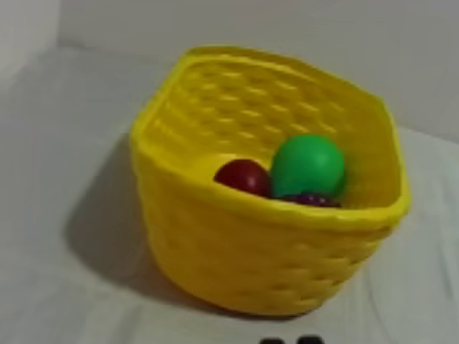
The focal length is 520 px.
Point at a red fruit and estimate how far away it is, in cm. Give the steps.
Location: (243, 174)
Opposite edges: (221, 167), (270, 182)
Apparent span = sqrt((270 - 221)^2 + (182 - 167)^2) = 51 px
True span: about 4.1 cm
Distance from the camera = focal length * true span / apparent span = 520 * 4.1 / 51 = 41.8 cm
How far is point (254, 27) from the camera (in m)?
0.62
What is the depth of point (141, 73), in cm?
62.3
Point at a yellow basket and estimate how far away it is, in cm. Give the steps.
Location: (262, 254)
Opposite edges: (136, 121), (378, 242)
Apparent span = sqrt((378 - 136)^2 + (242 - 121)^2) = 271 px
True span: about 16.4 cm
Distance from the camera = focal length * true span / apparent span = 520 * 16.4 / 271 = 31.5 cm
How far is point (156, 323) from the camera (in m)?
0.33
